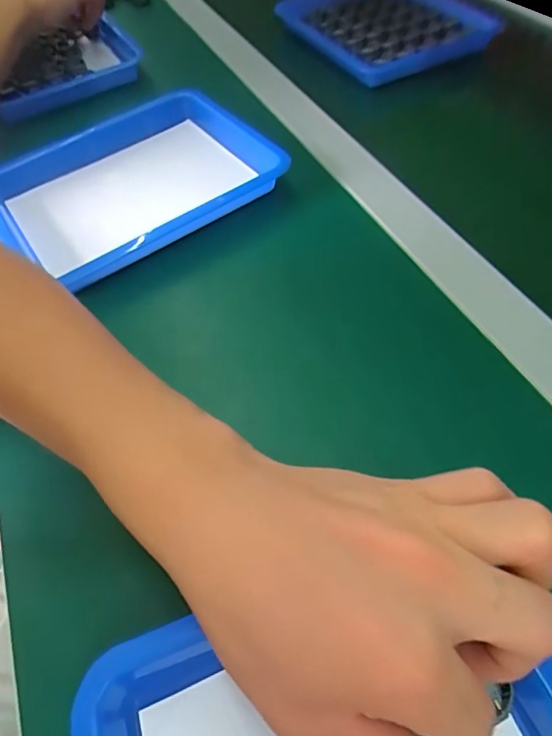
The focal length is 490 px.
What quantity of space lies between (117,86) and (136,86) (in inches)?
0.77

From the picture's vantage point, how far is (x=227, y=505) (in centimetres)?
16.1

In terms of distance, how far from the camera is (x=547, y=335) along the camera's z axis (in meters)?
0.301

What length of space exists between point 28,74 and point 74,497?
50.5 cm

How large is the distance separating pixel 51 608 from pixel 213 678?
93 millimetres

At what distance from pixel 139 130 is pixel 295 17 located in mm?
286

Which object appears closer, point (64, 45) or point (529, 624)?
point (529, 624)

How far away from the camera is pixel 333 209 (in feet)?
1.247

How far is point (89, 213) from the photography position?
1.505 feet

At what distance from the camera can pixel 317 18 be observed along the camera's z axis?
0.541 m

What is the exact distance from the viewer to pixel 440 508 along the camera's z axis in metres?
0.166

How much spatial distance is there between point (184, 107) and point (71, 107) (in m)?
0.146

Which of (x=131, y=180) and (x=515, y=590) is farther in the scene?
(x=131, y=180)

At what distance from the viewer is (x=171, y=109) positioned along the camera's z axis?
43.7 cm

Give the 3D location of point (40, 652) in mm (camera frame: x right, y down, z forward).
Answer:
(-111, 134, 234)

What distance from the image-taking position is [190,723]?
20.0cm

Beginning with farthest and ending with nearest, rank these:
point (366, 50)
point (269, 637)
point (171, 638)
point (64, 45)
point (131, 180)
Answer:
1. point (64, 45)
2. point (366, 50)
3. point (131, 180)
4. point (171, 638)
5. point (269, 637)

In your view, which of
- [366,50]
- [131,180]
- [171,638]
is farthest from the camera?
[366,50]

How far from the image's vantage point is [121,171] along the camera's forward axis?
444 millimetres

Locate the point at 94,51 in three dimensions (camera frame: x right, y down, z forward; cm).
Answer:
(-23.6, -41.1, 61.6)

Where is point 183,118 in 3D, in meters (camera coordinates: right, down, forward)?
(-0.086, -0.232, 0.444)

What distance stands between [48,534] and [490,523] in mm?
215

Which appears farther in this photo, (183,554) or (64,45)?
(64,45)
